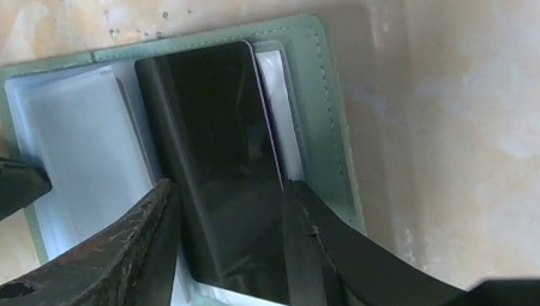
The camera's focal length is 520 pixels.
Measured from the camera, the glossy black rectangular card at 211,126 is 6.5 inches away.
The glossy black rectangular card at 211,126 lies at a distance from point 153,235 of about 2.6 inches.
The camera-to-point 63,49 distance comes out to 7.9 inches.
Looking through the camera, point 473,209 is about 6.1 inches away.
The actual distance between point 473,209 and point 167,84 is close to 4.0 inches.
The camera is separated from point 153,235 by 4.1 inches.
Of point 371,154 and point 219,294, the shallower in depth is point 371,154.
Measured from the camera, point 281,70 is 6.0 inches away.
